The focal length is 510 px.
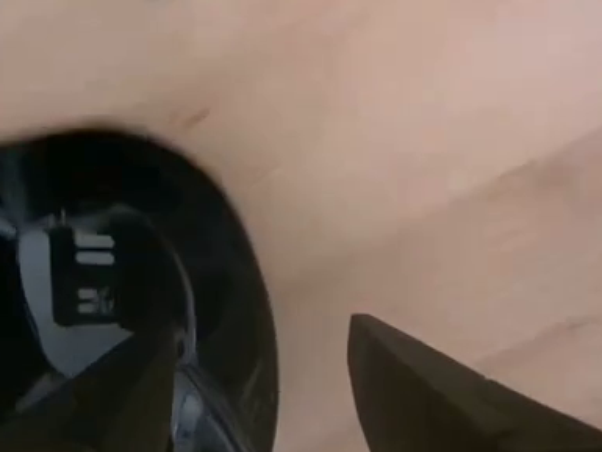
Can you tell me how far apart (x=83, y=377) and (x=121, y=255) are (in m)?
0.058

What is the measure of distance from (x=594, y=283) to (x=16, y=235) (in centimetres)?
15.7

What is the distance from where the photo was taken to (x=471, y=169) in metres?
0.146

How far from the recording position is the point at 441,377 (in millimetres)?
80

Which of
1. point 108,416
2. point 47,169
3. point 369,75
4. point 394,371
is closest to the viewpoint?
point 108,416

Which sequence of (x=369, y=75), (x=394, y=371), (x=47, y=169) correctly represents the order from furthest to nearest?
1. (x=369, y=75)
2. (x=47, y=169)
3. (x=394, y=371)

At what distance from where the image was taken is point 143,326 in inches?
4.98

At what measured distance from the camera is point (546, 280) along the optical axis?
0.502 ft

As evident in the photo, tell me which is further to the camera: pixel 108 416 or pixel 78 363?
pixel 78 363

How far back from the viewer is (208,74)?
13.1 cm

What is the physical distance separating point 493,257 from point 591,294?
0.031 m

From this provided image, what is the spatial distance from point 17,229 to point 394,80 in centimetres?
10.4

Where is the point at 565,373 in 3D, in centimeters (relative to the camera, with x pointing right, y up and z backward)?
(7.5, -4.3, -15.7)

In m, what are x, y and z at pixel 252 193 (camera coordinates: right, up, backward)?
(-0.013, 0.009, -0.136)

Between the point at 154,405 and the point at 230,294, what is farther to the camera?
the point at 230,294

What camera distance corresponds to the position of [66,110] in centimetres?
12.5

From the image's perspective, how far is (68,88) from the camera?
0.125 metres

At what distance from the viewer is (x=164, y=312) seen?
0.414ft

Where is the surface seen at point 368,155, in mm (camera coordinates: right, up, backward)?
(17, 18, -141)

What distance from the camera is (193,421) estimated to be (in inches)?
4.70

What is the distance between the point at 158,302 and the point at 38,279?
3.1 centimetres

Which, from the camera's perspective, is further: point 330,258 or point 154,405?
point 330,258

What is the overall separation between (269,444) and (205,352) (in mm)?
31
